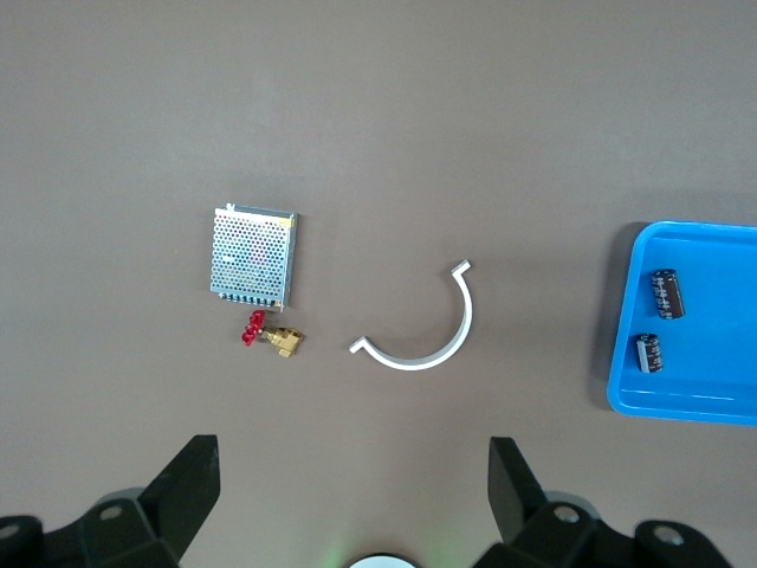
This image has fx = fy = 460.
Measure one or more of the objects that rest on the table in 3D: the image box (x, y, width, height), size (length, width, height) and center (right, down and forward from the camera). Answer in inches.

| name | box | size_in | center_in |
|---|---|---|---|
| brass valve | [260, 328, 44, 29] | [1.9, 1.5, 0.9] | [-5.2, 2.8, 25.2] |
| white curved handle | [349, 259, 124, 111] | [7.8, 3.7, 0.9] | [2.6, 2.5, 24.7] |

